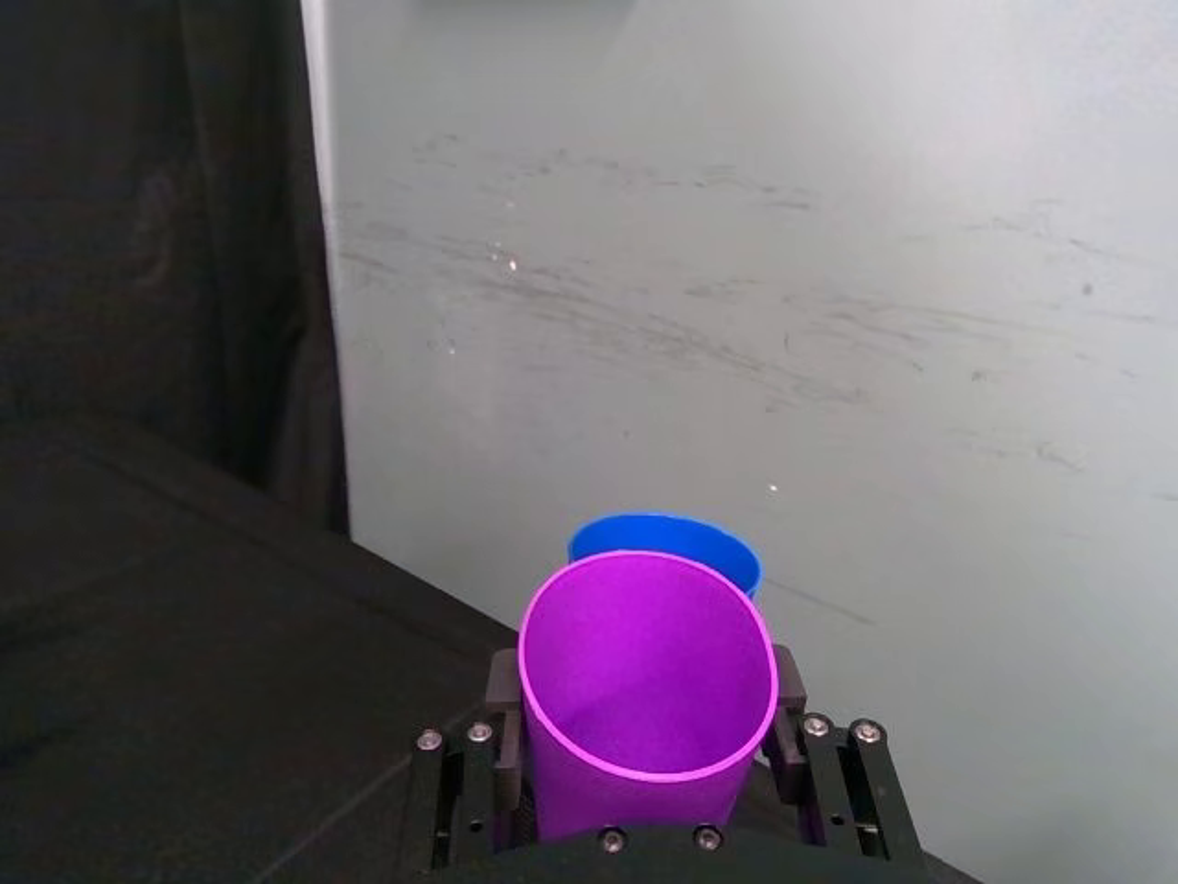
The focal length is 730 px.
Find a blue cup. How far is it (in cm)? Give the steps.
Location: (656, 533)
Endpoints: (579, 529), (760, 566)
Size in the image = sqrt((760 - 579)**2 + (566 - 529)**2) = 185 px
Actual size ~ 6.2 cm
Distance from the camera = focal length * actual size / size in the image = 730 * 6.2 / 185 = 24.5 cm
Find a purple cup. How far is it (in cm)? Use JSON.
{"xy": [648, 671], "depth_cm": 17.5}
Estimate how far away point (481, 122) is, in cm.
73.6
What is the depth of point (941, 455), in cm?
54.8
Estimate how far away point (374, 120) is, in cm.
82.8
